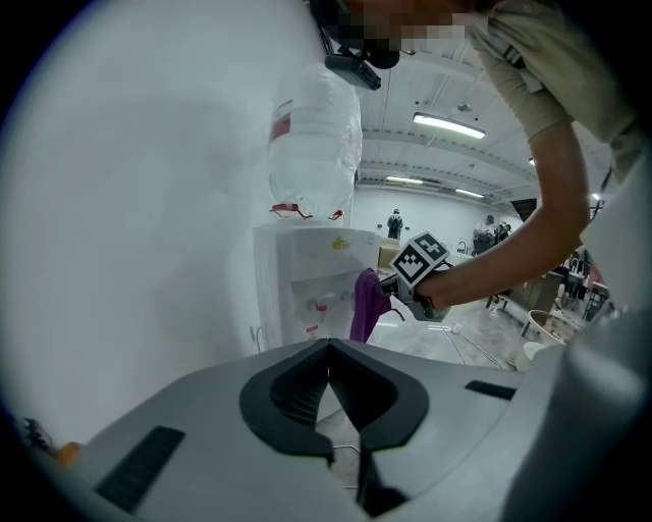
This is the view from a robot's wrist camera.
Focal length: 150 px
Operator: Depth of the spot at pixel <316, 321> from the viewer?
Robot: about 37.8 centimeters
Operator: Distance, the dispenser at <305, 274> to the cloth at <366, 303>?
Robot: about 19.5 centimeters
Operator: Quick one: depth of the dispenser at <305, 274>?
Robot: about 31.3 centimeters
